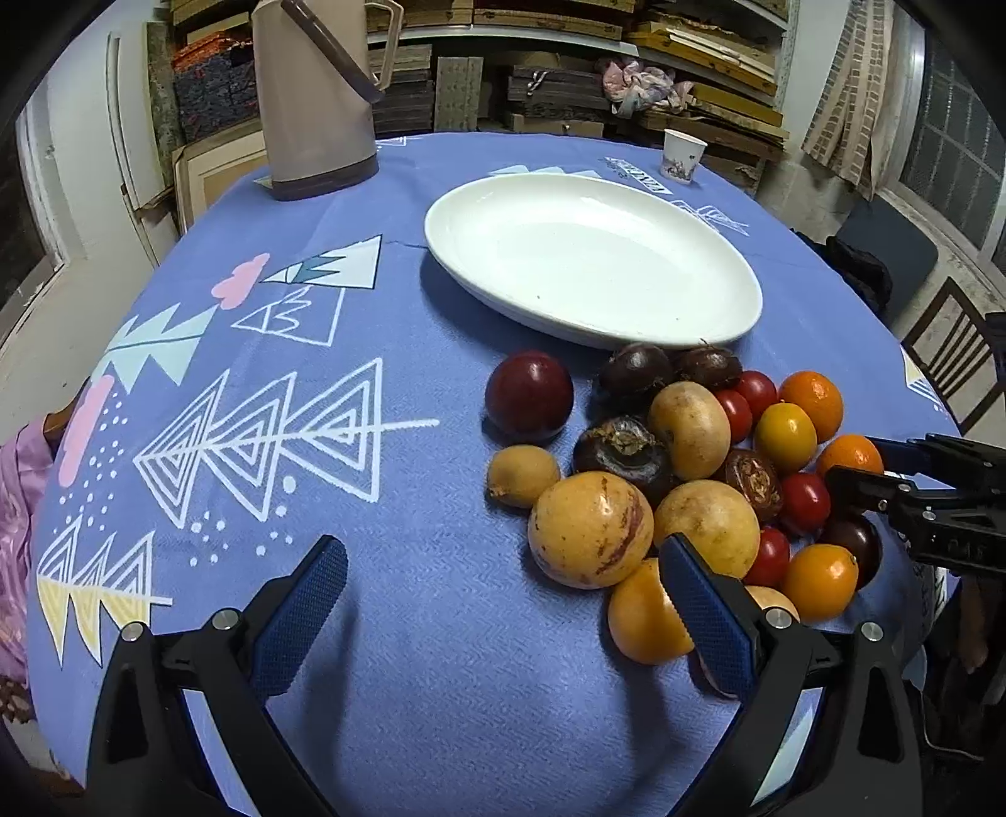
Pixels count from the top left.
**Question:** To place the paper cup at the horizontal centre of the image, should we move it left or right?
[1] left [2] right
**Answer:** 1

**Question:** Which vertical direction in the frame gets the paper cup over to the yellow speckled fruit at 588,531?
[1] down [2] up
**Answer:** 1

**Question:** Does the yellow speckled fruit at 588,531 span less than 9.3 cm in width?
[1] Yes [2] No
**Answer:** 1

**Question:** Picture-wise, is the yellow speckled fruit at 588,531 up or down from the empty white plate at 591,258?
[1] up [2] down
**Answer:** 2

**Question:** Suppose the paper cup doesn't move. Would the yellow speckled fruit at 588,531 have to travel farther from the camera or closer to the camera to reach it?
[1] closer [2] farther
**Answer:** 2

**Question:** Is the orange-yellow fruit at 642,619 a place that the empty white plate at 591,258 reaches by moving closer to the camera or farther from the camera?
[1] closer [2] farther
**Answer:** 1

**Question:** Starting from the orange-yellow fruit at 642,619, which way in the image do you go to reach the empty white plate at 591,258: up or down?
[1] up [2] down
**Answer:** 1

